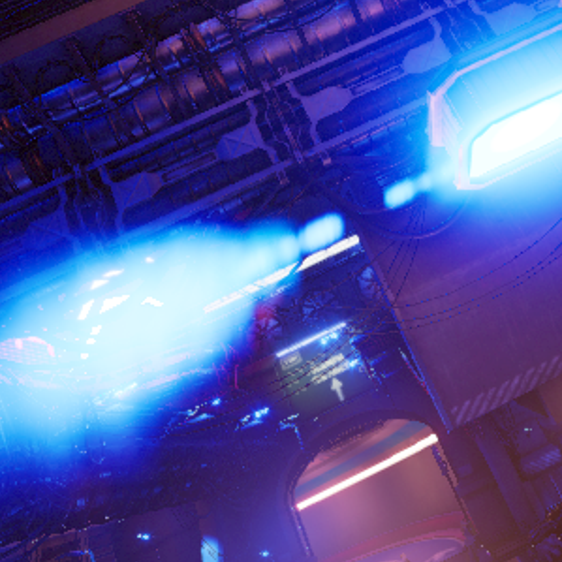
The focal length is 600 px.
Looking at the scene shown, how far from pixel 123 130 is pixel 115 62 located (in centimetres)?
166

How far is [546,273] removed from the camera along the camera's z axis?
15.9 metres

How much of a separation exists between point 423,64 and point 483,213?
455 centimetres

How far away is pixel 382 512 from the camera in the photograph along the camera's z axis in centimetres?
7385

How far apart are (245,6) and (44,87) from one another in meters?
5.38

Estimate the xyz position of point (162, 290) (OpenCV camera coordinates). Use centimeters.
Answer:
(-1007, 47, 5594)

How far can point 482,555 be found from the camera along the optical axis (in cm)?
3762

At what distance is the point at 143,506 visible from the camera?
2994 centimetres

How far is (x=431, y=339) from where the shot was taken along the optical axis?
653 inches

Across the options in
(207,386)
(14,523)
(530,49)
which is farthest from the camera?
(207,386)

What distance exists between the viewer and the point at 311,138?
14.0 meters

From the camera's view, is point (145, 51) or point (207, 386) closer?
point (145, 51)

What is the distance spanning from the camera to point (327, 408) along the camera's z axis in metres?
47.1

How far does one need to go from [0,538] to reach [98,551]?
26120 mm

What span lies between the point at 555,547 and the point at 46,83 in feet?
103

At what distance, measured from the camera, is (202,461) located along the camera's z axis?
3460 centimetres

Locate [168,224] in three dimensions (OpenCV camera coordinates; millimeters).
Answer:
(-2522, -1394, 14452)

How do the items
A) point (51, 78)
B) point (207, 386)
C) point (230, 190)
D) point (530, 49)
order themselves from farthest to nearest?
point (207, 386) > point (51, 78) > point (230, 190) > point (530, 49)

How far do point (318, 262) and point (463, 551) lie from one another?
24.7m

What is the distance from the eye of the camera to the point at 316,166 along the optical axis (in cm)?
1468

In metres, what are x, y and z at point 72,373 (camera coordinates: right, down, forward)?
(-14.59, 6.26, 47.19)

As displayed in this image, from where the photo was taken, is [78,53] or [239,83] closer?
[78,53]

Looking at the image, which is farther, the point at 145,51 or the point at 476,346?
the point at 476,346
